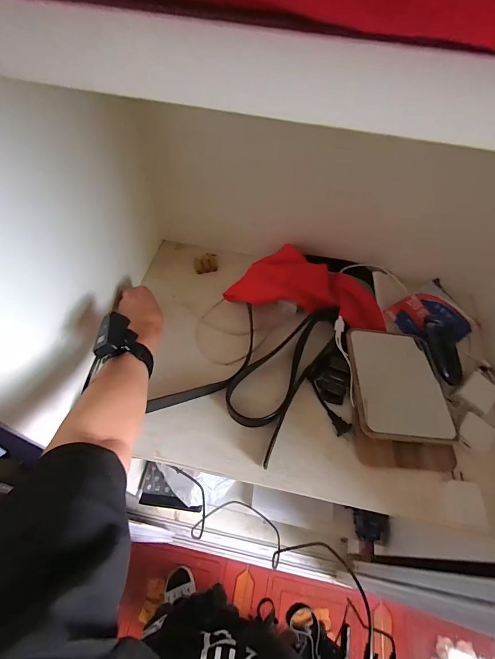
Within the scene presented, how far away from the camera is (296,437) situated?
1.709 ft

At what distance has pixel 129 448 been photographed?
0.357 meters

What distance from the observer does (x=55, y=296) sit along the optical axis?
1.553 feet

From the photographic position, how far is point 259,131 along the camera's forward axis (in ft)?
2.032

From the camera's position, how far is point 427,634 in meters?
1.092

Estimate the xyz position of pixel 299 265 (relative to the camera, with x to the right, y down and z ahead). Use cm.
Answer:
(10.2, -12.6, 63.6)

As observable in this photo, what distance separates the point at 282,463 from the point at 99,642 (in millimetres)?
369

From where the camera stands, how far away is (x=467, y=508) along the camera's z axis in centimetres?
46.7

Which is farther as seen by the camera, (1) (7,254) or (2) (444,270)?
(2) (444,270)

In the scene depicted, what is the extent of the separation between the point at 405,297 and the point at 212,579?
116.3cm

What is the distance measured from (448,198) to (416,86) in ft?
0.684

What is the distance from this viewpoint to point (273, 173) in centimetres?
67.6

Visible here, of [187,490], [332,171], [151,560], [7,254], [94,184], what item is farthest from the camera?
[151,560]

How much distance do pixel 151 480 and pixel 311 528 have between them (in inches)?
18.76

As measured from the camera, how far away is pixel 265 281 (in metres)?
0.637

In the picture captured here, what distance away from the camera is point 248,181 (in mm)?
680

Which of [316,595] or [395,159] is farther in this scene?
[316,595]

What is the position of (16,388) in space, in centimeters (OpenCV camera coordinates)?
(-28.9, 7.4, 40.3)

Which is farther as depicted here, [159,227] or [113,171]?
[159,227]

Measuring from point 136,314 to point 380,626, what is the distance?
1.382m

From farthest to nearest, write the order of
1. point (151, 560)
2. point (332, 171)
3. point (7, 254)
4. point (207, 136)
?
point (151, 560) → point (332, 171) → point (207, 136) → point (7, 254)

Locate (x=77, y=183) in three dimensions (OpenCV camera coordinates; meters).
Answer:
(-0.247, -0.213, 0.468)

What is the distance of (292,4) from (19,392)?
2.600 ft
